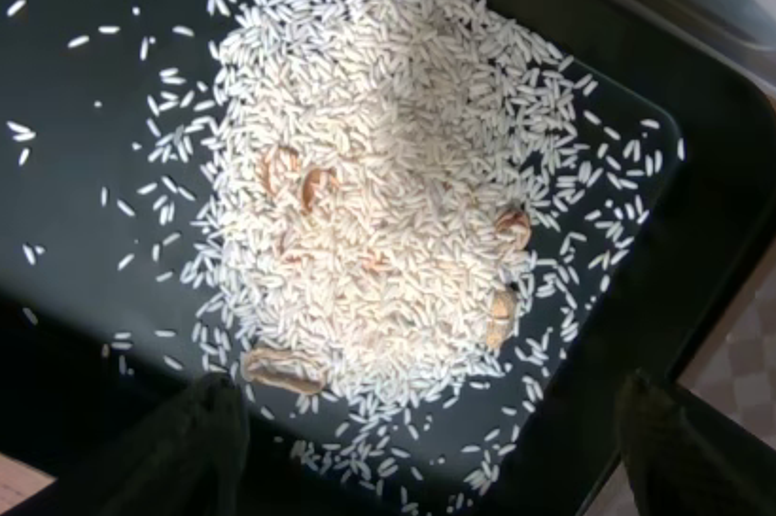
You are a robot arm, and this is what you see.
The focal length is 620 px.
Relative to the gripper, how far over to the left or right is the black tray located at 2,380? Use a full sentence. The lateral move that lines the hand up with the black tray located at 2,380 is 13.0 centimeters left.
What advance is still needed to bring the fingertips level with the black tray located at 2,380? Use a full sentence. Along where the gripper points, the separation between its tips and the black tray located at 2,380 is 7.1 centimeters.
